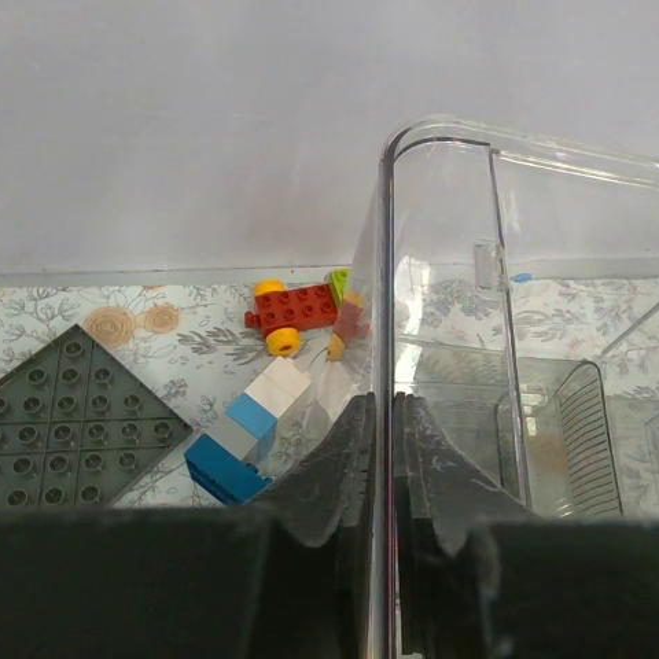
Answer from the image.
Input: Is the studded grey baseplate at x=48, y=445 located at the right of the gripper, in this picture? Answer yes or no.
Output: no
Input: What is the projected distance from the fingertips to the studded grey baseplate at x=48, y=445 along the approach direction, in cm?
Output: 13
